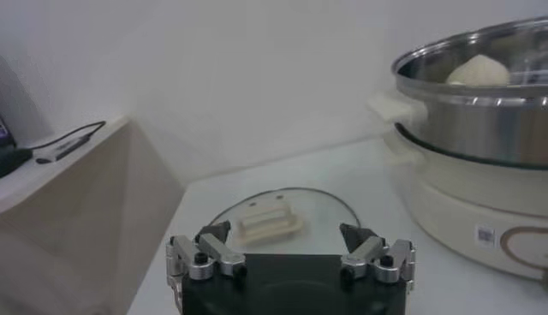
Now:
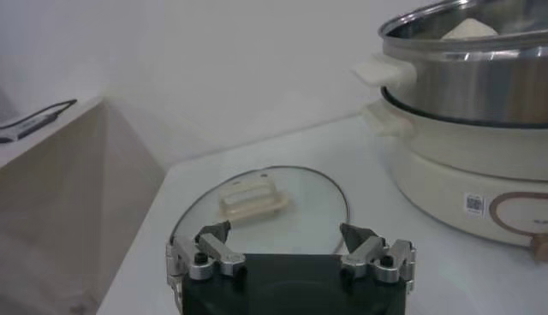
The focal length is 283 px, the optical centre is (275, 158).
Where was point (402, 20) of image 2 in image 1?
[414, 54]
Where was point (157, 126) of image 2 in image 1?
[178, 145]
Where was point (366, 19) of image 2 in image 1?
[380, 47]
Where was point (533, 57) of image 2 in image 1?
[538, 106]
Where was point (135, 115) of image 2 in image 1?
[158, 135]
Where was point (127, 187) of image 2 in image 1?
[147, 203]
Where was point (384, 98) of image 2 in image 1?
[398, 131]
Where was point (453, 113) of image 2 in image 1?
[463, 150]
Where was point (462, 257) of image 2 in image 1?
[475, 287]
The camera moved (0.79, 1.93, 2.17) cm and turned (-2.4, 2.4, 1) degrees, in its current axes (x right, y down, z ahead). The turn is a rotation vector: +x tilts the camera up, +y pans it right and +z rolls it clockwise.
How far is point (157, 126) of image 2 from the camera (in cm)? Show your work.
Same point in image 1: (178, 145)
Lens distortion: small
With the camera's turn undone = (178, 145) rotated by (2.4, -2.4, -1) degrees = (164, 135)
Parallax in y = 135 - 126 = 9 px, too small to triangulate
Estimated depth ≈ 65.1 cm
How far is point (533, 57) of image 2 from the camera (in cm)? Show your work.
Same point in image 1: (538, 106)
Lens distortion: small
With the camera's turn undone = (538, 106) rotated by (2.4, -2.4, -1) degrees = (518, 91)
Parallax in y = 91 - 57 = 34 px
Pixels from centre = 91 - 158 = -67 px
Depth = (focal length * move down - pixels from centre * move ahead) / parallax = (283 * 1.93 - (-67) * 2.17) / 34 = (546.19 - (-145.39)) / 34 = 691.58 / 34 = 20.3 cm
